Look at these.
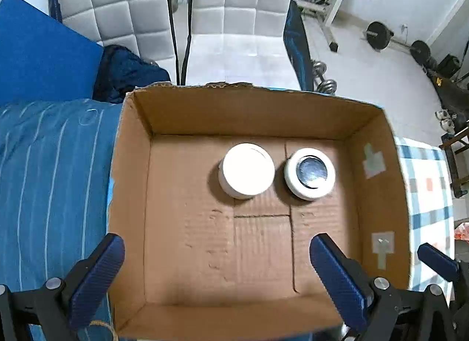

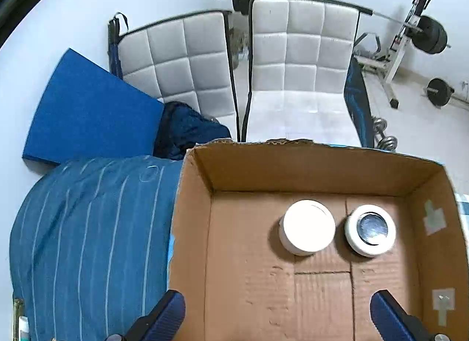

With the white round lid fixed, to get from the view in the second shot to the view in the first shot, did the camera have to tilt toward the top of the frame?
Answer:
no
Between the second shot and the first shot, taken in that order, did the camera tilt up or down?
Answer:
down
